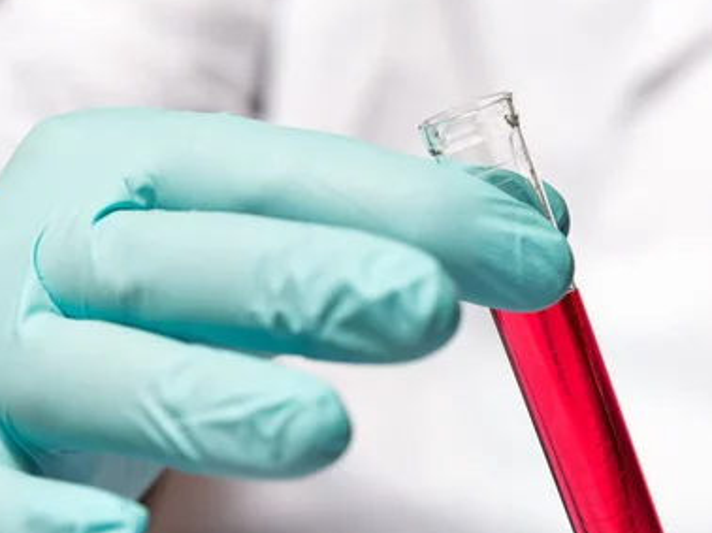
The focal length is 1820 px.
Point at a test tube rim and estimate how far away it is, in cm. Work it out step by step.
Position in the image: (466, 110)
Endpoints: (419, 127), (511, 93)
Apparent span = sqrt((511 - 419)^2 + (127 - 93)^2) = 98 px
Physical span ≈ 1.8 cm
Depth = focal length * physical span / apparent span = 1820 * 1.8 / 98 = 33.4 cm
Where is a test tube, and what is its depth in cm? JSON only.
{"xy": [564, 371], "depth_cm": 33.9}
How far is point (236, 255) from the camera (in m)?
0.321
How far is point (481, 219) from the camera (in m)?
0.329
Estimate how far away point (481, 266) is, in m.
0.329
